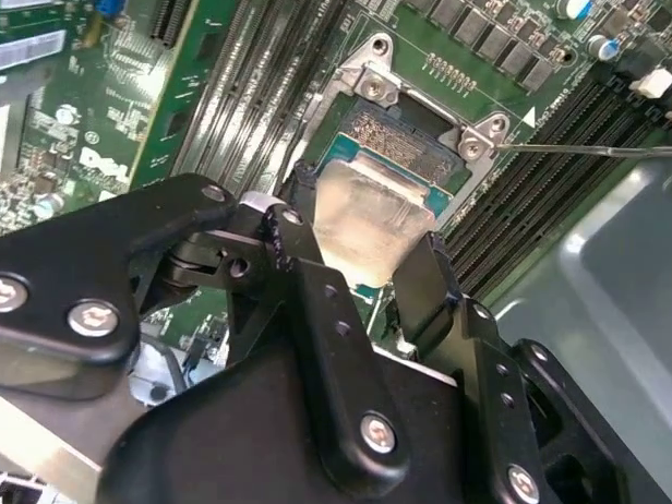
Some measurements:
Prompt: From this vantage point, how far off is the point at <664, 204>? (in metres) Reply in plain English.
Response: From the lens, the point at <664, 204> is about 0.168 m away.

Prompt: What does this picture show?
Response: A black robotic gripper holds a processor near its socket on a green Dell circuit board.

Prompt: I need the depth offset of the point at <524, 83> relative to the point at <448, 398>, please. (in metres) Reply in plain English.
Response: Measured from the camera, the point at <524, 83> sits behind the point at <448, 398> by 0.070 m.

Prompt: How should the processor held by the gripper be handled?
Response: Hold it gently by its edges and avoid touching the contacts underneath.

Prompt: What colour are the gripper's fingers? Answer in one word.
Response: Black

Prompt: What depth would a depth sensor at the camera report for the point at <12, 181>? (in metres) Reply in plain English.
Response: From the viewpoint of this photo, the point at <12, 181> is 0.186 m away.

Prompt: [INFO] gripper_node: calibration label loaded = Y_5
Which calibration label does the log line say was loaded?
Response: Y_5

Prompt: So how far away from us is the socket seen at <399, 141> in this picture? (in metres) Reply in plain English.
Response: From the viewpoint of this photo, the socket seen at <399, 141> is 0.172 m away.

